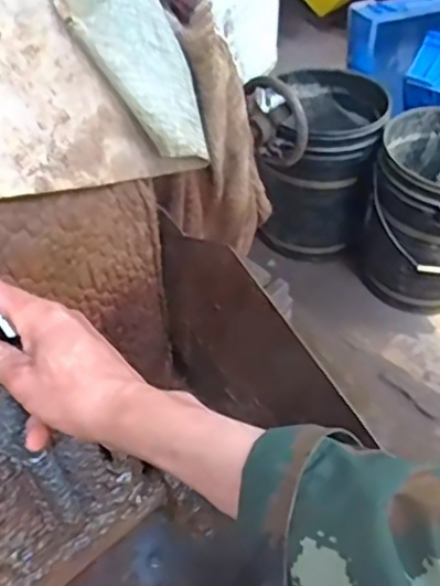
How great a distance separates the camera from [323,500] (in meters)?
0.32

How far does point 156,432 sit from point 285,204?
159.3cm

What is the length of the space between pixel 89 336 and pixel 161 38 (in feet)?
0.94

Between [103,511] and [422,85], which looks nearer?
[103,511]

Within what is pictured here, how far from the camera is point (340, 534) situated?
30.3 centimetres

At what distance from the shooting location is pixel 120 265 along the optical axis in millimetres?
617

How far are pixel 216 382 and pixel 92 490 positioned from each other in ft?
0.56

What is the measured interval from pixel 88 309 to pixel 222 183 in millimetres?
216

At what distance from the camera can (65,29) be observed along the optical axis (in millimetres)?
528

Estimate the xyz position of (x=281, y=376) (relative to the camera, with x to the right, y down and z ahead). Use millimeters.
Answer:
(56, 76, 580)

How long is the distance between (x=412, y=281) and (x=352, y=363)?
29.1 cm

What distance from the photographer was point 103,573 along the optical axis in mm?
609

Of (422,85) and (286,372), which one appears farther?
(422,85)

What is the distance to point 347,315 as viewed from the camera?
78.62 inches

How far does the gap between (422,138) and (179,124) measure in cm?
144.9

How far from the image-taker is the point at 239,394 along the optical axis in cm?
64.4

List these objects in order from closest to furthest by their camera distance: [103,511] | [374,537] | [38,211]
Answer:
[374,537]
[38,211]
[103,511]

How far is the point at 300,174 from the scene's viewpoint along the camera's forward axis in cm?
183.0

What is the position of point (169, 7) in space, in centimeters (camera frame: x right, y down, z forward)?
(-4.2, -24.3, 61.6)

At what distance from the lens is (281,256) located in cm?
200.4

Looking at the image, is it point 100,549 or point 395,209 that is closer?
point 100,549

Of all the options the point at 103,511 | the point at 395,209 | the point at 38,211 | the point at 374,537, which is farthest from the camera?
the point at 395,209

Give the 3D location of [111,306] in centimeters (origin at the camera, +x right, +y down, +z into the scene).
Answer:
(-10.0, 1.6, 63.3)
